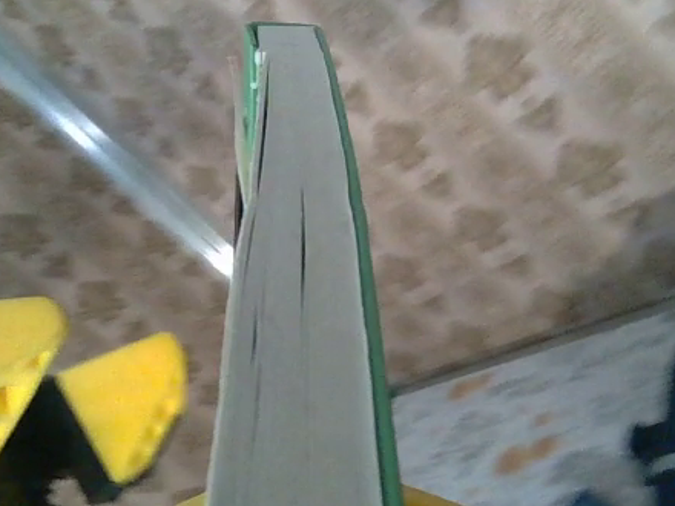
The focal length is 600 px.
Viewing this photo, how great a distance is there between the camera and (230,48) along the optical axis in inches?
26.83

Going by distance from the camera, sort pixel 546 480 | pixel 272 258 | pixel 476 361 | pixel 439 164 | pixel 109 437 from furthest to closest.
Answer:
1. pixel 476 361
2. pixel 439 164
3. pixel 546 480
4. pixel 109 437
5. pixel 272 258

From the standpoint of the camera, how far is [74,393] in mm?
250

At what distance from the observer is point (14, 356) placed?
0.537ft

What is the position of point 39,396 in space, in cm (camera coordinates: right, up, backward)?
(-13.1, -6.3, -25.3)

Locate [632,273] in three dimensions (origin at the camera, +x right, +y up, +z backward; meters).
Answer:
(0.313, -0.022, -0.651)

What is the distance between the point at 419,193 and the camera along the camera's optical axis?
27.81 inches

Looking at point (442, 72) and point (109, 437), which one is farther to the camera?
point (442, 72)

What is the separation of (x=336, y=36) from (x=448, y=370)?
1.599 ft

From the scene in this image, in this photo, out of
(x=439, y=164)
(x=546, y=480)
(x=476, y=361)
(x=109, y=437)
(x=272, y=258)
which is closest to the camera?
(x=272, y=258)

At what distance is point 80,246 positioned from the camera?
80.9cm

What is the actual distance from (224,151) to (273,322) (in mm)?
756

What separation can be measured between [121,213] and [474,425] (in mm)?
565

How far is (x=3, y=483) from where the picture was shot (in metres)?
0.21

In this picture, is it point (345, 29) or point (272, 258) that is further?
point (345, 29)

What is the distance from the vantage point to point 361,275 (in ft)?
0.23

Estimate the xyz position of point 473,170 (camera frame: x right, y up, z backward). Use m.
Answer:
(0.145, 0.088, -0.656)

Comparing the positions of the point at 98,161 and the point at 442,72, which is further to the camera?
the point at 98,161

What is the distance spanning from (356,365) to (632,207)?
2.023ft

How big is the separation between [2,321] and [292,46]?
4.78 inches

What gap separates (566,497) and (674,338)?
18.4cm

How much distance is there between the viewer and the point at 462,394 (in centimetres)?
78.2

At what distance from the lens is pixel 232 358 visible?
2.42 inches
